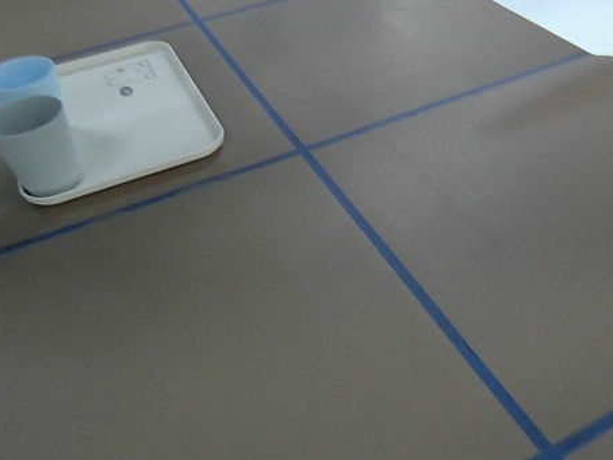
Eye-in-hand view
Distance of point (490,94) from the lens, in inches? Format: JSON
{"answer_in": 28.7}

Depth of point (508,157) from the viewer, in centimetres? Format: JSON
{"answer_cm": 63.5}

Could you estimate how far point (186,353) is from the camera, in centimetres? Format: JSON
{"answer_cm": 49.4}

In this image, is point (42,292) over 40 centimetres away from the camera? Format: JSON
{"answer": true}

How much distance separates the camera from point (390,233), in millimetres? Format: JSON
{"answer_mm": 570}

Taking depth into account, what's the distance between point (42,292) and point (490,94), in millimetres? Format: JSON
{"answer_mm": 526}

